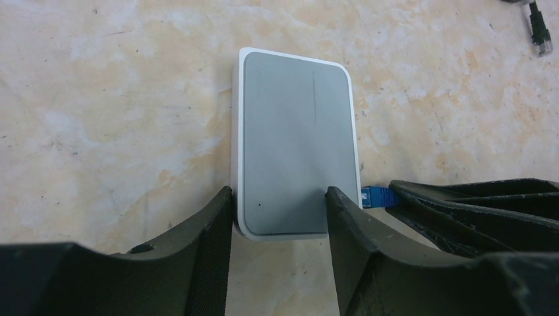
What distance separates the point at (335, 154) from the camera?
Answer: ~156 mm
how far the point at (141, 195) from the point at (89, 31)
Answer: ~93 mm
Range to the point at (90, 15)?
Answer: ~153 mm
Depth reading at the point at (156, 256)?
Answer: ~62 mm
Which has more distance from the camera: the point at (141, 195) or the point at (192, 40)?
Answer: the point at (192, 40)
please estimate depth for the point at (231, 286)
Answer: ~147 mm
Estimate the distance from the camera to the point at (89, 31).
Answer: ~151 mm
